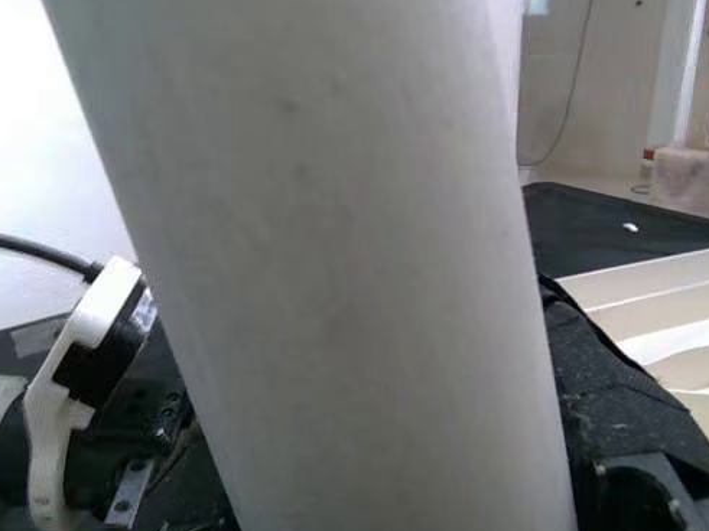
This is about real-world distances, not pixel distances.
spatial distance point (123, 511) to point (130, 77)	9 inches
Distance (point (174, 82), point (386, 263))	1 inch
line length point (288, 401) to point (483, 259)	1 inch
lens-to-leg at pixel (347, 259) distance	2 inches
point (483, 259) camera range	2 inches
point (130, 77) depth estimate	2 inches
